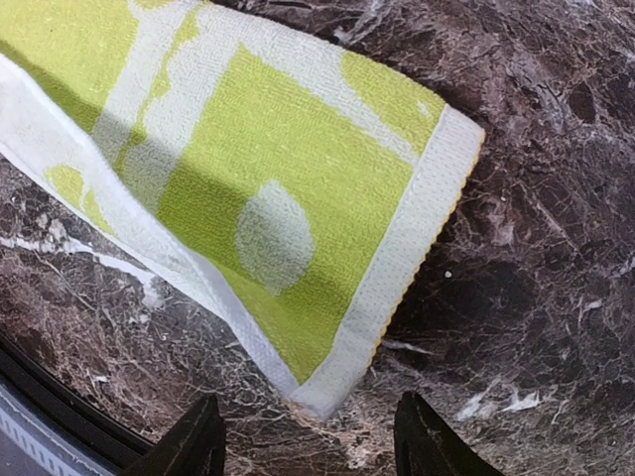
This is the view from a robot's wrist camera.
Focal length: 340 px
What distance separates point column 562, row 168 from the camera? (Unit: millimeters) No need to be exact. Answer in JSON.
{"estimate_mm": 108}
How far is point column 279, row 452 from point column 562, row 168? (Unit: millimeters) No need to be exact. Answer in JSON.
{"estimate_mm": 180}
Please tell me the depth of point column 378, row 318 as seen from the camera. (Unit: millimeters) No need to be exact. Answer in JSON.
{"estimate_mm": 116}
What's the camera-distance offset of point column 36, row 277 beyond point column 73, row 139? (Unit: millimeters) No need to be exact. Answer in JSON.
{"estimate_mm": 27}
How far away from the viewer does point column 279, row 452 sit? (Unit: millimeters) No need to be exact. Answer in JSON.
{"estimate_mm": 143}
What's the distance to point column 187, row 258 from the camera position? (Unit: millimeters) No need to be exact. Answer in JSON.
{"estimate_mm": 125}
